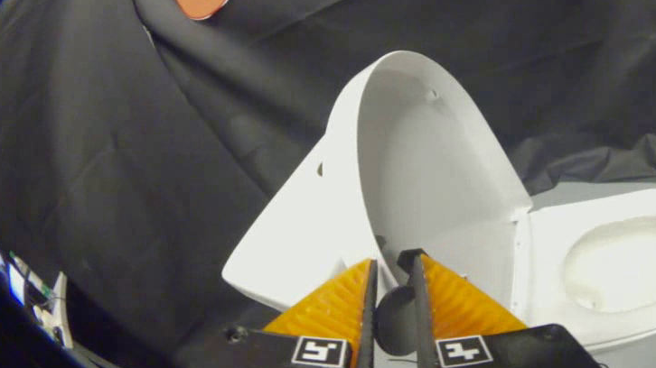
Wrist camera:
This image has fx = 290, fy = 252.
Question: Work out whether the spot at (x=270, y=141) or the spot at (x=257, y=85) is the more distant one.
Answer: the spot at (x=270, y=141)

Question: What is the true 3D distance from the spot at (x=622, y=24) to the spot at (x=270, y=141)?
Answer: 127.1cm

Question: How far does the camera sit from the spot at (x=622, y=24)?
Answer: 37.6cm

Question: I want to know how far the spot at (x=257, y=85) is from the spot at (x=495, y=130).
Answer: 81.9cm

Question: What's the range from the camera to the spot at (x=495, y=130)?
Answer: 85.9cm

